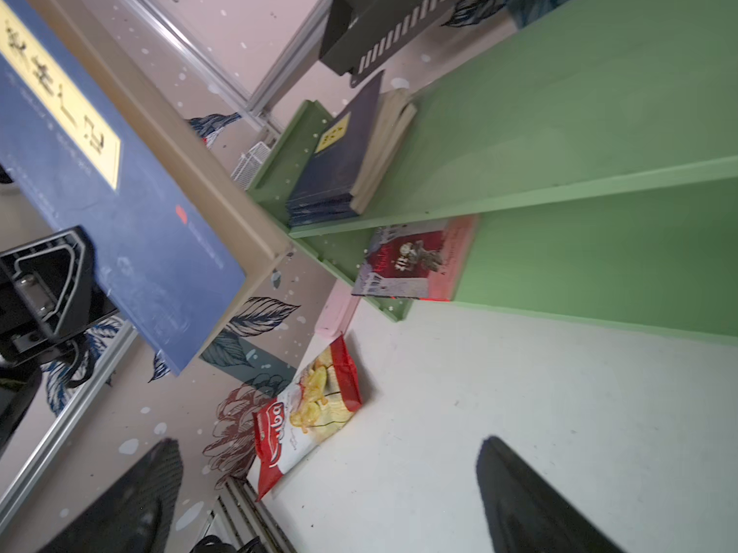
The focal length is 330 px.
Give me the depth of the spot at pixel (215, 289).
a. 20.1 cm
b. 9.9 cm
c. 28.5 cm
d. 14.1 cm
d
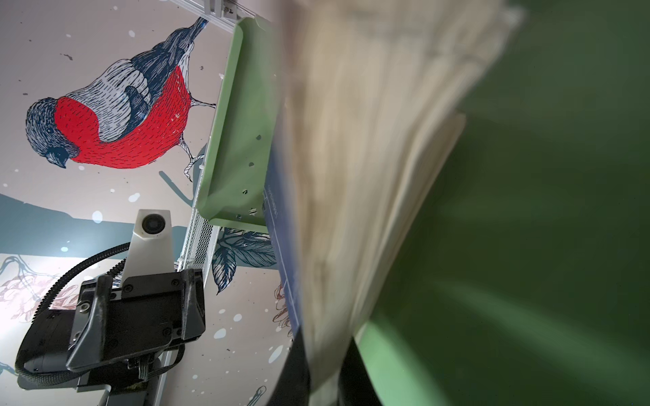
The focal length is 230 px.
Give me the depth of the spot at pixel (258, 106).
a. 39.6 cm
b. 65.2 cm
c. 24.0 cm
c
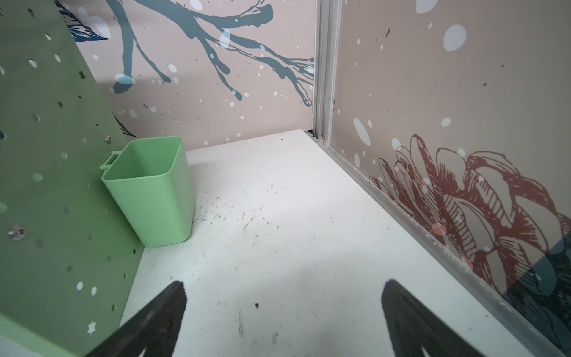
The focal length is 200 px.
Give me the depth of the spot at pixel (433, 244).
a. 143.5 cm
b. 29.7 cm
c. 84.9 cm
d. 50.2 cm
b
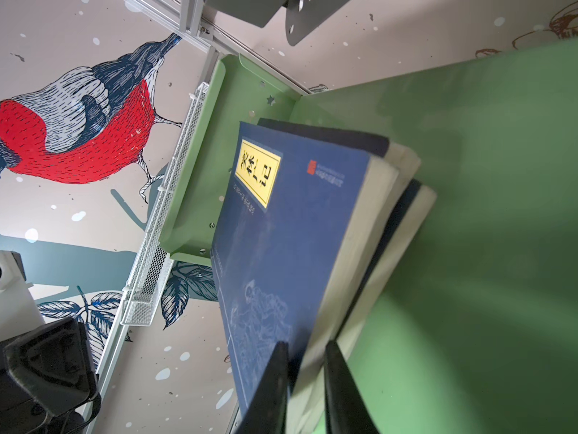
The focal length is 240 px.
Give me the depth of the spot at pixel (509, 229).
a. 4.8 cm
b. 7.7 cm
b
